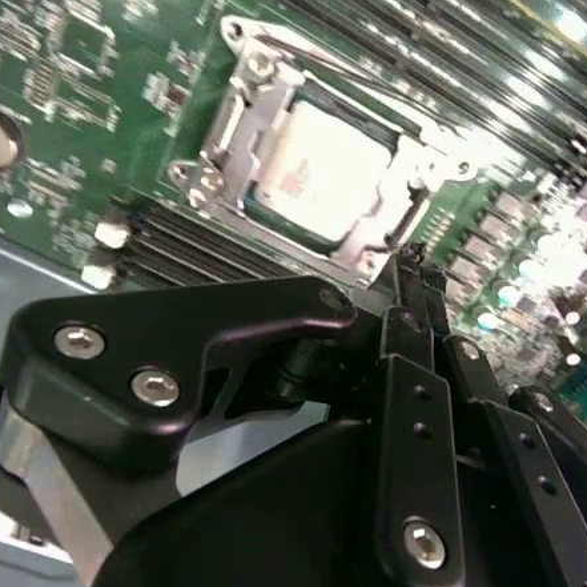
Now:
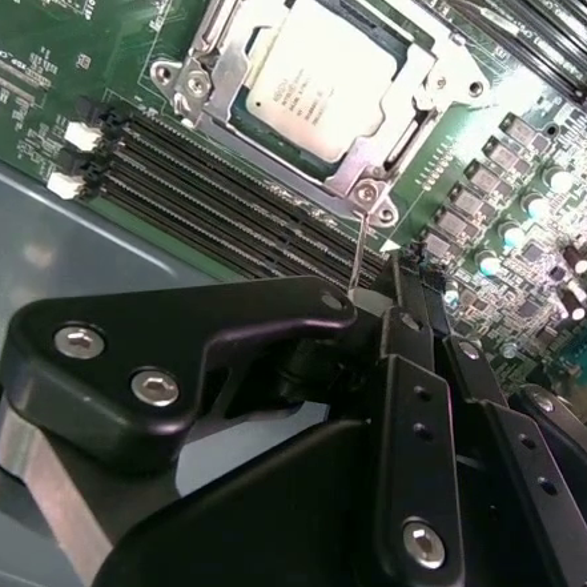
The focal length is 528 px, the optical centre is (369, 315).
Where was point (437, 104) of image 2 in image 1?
[429, 183]
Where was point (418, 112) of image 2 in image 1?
[412, 192]
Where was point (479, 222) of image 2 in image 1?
[476, 282]
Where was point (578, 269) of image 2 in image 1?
[569, 320]
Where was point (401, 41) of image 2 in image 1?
[390, 133]
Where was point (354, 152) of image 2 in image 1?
[356, 230]
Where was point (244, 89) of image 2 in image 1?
[252, 183]
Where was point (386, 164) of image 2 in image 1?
[386, 238]
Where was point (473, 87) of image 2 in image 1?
[461, 166]
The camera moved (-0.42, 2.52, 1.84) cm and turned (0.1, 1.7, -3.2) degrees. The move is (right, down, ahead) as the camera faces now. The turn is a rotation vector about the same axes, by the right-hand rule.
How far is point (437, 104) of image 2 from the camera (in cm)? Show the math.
Same point in image 1: (429, 183)
Lens distortion: small
Corrected for the turn = (429, 183) rotated by (-0.1, -1.7, 3.2) degrees = (420, 187)
Parallax in y = 187 - 104 = 83 px
Pixels from centre = 187 - 315 = -128 px
Depth = (focal length * move down - pixels from centre * move ahead) / parallax = (528 * 2.52 - (-128) * 1.84) / 83 = (1330.56 - (-235.52)) / 83 = 1566.08 / 83 = 18.9 cm
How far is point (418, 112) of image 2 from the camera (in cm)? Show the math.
Same point in image 1: (412, 192)
Lens distortion: small
Corrected for the turn = (412, 192) rotated by (-0.1, -1.7, 3.2) degrees = (403, 195)
Parallax in y = 195 - 112 = 83 px
Pixels from centre = 195 - 315 = -120 px
Depth = (focal length * move down - pixels from centre * move ahead) / parallax = (528 * 2.52 - (-120) * 1.84) / 83 = (1330.56 - (-220.8)) / 83 = 1551.36 / 83 = 18.7 cm
